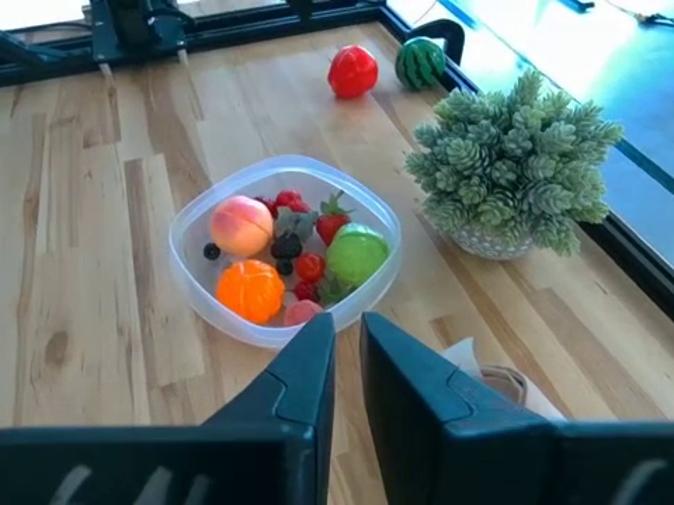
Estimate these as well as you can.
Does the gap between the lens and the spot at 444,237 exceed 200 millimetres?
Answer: yes
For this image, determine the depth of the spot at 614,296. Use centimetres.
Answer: around 42.6 centimetres
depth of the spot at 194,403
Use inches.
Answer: around 13.2 inches
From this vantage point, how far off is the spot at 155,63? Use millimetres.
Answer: around 678 millimetres
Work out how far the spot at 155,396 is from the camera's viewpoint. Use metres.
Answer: around 0.336 metres
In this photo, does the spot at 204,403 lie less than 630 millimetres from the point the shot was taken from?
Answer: yes
